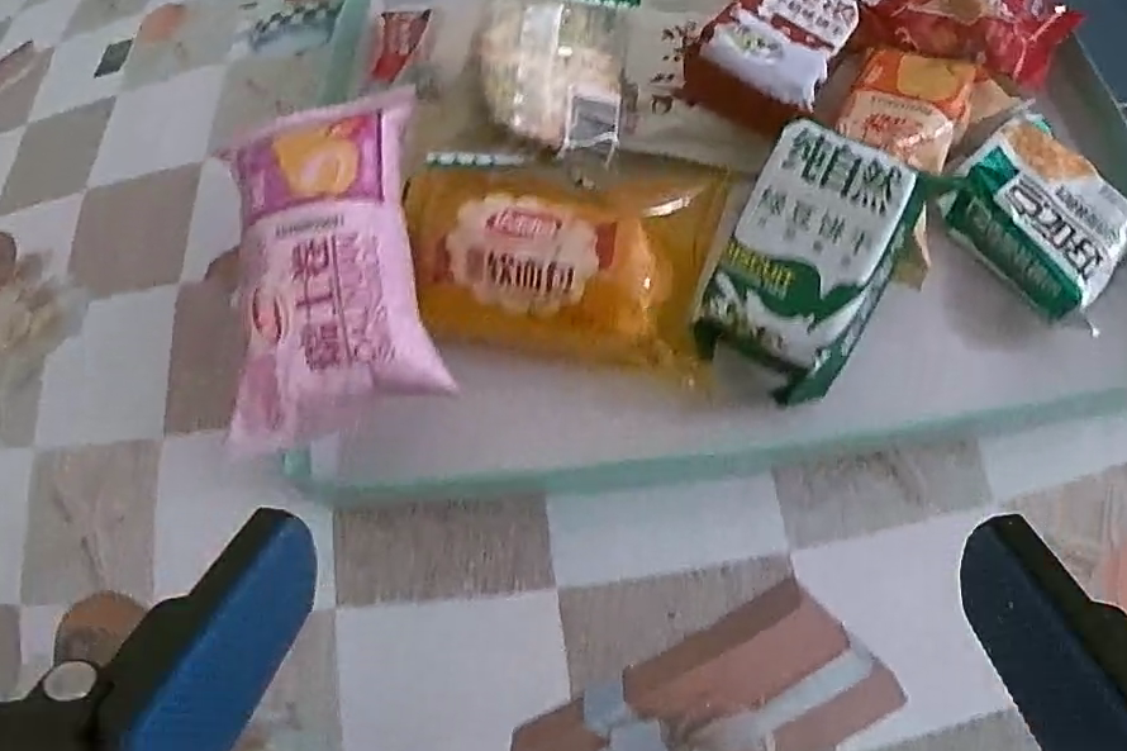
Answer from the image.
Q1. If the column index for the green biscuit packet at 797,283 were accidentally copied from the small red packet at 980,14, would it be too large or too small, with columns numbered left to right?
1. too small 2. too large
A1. 2. too large

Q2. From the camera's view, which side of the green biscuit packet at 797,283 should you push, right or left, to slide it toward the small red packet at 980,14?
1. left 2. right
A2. 1. left

